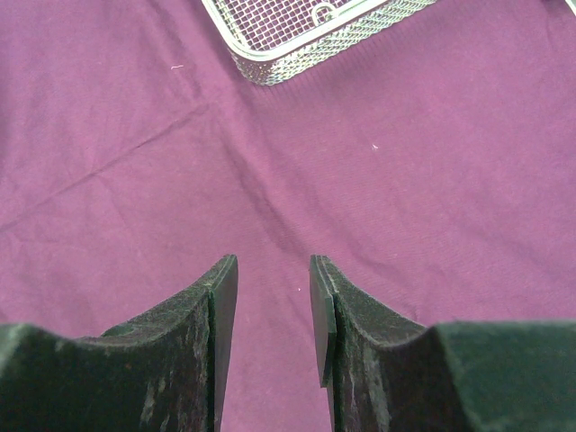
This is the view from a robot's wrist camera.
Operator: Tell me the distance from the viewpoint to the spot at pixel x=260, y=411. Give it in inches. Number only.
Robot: 11.2
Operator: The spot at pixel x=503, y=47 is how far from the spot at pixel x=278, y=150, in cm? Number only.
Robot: 20.7
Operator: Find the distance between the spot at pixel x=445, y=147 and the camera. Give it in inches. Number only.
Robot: 11.4
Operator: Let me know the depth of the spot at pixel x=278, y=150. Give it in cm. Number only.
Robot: 28.9
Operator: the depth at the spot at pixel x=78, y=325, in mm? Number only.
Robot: 285
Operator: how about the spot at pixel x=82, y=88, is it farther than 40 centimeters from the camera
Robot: No.
